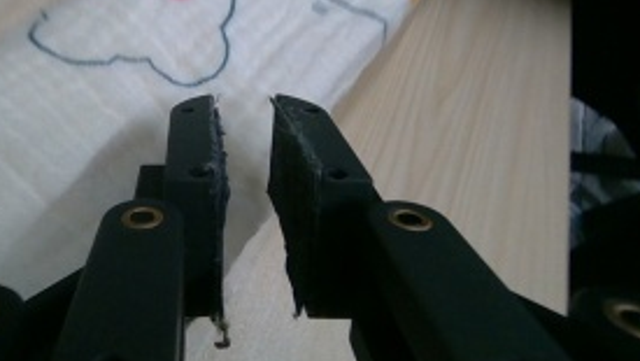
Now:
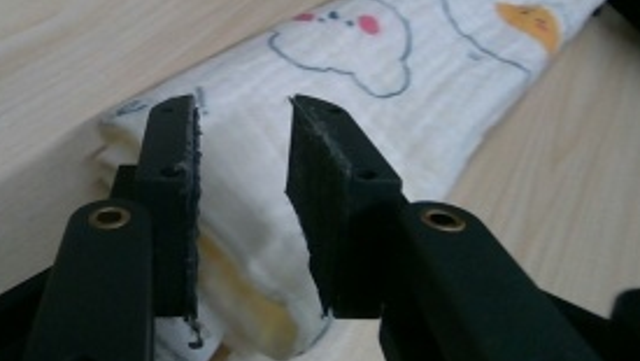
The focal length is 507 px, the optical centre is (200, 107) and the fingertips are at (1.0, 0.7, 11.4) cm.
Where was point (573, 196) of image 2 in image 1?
[460, 140]
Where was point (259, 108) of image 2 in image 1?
out of view
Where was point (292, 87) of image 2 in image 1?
[54, 93]
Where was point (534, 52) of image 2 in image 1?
out of view
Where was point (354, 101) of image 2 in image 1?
[152, 97]
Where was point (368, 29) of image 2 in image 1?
out of view
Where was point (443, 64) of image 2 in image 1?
[278, 25]
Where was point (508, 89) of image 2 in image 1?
[359, 48]
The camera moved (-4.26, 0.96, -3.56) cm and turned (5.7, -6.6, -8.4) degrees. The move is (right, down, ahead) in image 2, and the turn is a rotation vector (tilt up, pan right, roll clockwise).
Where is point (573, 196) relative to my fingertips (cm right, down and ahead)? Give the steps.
Same point in image 1: (460, 140)
Lens distortion: small
Corrected for the turn = (460, 140) rotated by (-5.7, 6.6, 8.4) degrees = (531, 241)
Parallax in y = 241 - 196 = 45 px
Pixels from centre = 241 - 107 = 134 px
Depth = (focal length × move down - pixels from centre × move ahead) / parallax = (507 × 0.96 - 134 × (-3.56)) / 45 = (486.72 - (-477.04)) / 45 = 963.76 / 45 = 21.4 cm
Right of the camera ≈ 15.9 cm
Down from the camera ≈ 3.8 cm
Offset = (right, down, depth) - fingertips = (15.9, 3.8, 21.4) - (1.0, 0.7, 11.4) = (14.9, 3.1, 10.0) cm
Between the fingers? no
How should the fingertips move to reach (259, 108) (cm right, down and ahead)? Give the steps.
Same point in image 1: out of view, so can't triangulate
Depth ≈ 12.0 cm
Right of the camera = (x - centre x) × depth / focal length = (259 - 200) × 12.0 / 507 = 1.4 cm
Down from the camera = (y - centre y) × depth / focal length = (108 - 107) × 12.0 / 507 = 0.0 cm
Offset = (right, down, depth) - fingertips = (1.4, 0.0, 12.0) - (1.0, 0.7, 11.4) = (0.4, -0.7, 0.6) cm
Between the fingers? maybe
